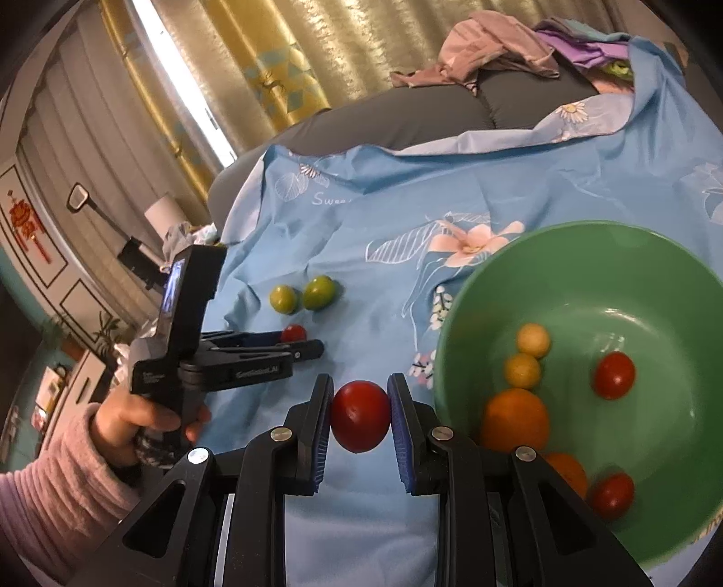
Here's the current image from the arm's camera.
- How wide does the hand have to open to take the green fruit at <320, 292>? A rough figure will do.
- around 35 mm
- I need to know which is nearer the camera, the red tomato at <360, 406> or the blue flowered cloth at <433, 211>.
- the red tomato
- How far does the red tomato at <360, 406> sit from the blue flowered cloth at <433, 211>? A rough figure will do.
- around 348 mm
